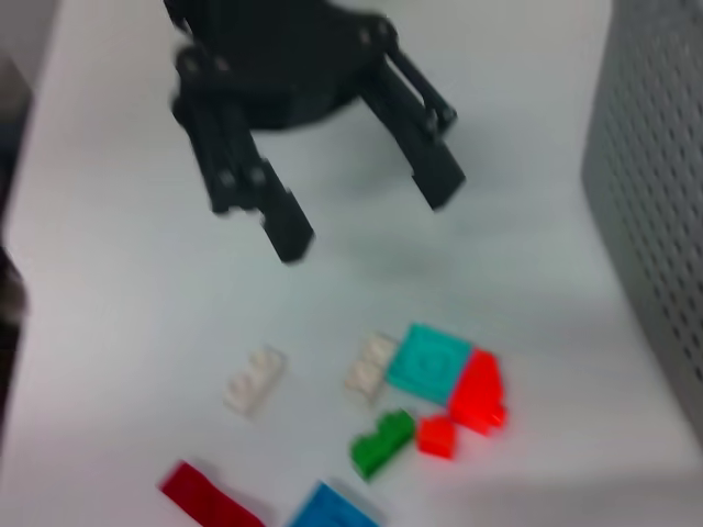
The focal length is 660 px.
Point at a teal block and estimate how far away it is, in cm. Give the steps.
Location: (425, 368)
Opposite edges: (414, 394), (442, 333)
Size in pixels = sqrt((442 - 414)^2 + (394 - 333)^2) = 67 px
True size ≈ 3.2 cm
Depth = focal length * true size / size in pixels = 660 * 3.2 / 67 = 31.5 cm
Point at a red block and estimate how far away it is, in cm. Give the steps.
Location: (477, 408)
Opposite edges: (468, 428), (498, 365)
Size in pixels = sqrt((498 - 468)^2 + (428 - 365)^2) = 70 px
True size ≈ 3.1 cm
Depth = focal length * true size / size in pixels = 660 * 3.1 / 70 = 29.2 cm
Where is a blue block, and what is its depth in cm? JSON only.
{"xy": [325, 509], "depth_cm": 27.0}
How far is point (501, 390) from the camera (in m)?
0.292
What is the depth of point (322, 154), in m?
0.407
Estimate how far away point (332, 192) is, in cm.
38.8
